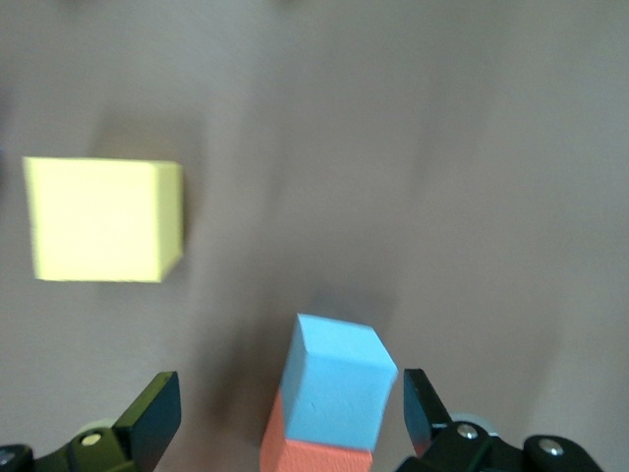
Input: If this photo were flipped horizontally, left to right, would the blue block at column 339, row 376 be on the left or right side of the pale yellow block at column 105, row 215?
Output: left
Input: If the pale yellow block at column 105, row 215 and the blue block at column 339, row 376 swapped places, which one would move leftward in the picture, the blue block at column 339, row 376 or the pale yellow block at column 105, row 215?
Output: the blue block
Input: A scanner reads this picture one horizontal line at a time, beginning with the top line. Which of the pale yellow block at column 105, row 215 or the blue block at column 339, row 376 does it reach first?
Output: the pale yellow block
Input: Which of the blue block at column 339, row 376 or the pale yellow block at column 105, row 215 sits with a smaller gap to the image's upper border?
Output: the pale yellow block
